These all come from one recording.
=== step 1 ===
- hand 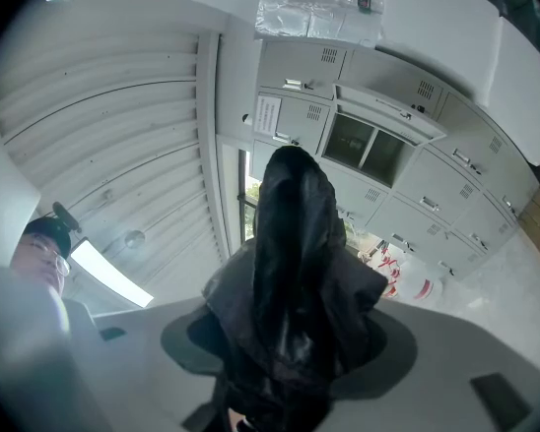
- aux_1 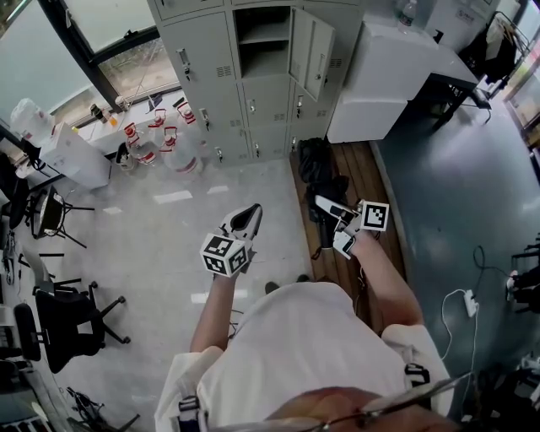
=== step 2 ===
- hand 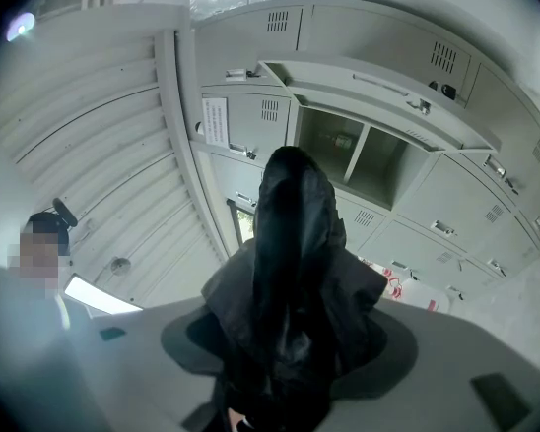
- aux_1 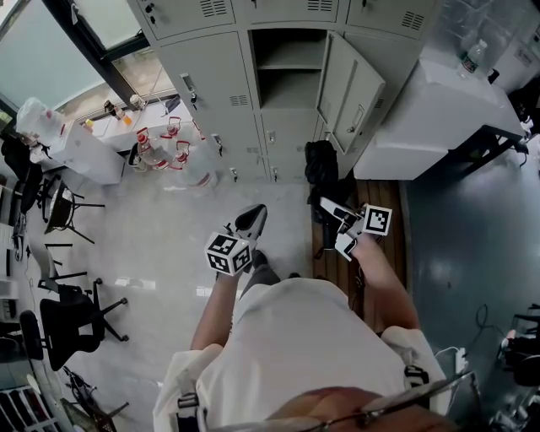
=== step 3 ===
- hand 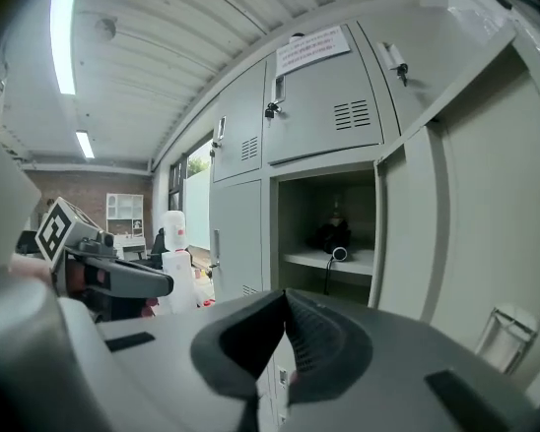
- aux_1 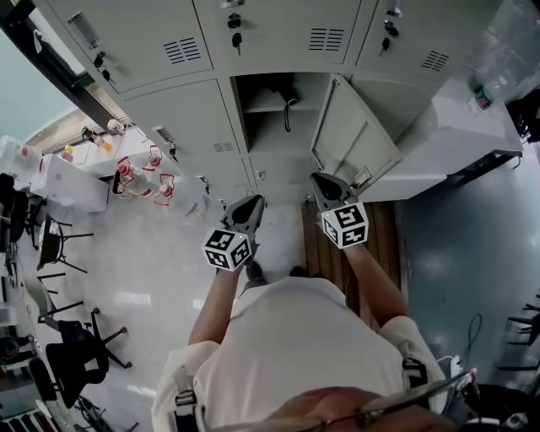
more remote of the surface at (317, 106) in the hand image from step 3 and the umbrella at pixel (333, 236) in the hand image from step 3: The umbrella at pixel (333, 236) in the hand image from step 3.
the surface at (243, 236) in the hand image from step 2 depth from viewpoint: 318 cm.
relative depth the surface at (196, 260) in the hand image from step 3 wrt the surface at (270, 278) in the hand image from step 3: 238 cm.
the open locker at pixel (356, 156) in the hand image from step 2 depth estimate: 45 cm.
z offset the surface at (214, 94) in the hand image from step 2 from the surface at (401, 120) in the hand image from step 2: 29 cm.
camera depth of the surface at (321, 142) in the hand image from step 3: 28 cm.
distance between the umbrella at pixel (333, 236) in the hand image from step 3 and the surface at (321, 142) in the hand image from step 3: 25 cm.
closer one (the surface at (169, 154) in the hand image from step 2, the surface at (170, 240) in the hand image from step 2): The surface at (169, 154) in the hand image from step 2.
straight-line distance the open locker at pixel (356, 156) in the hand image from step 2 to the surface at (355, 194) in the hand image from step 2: 14 cm.
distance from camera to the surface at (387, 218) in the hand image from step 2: 46 cm.
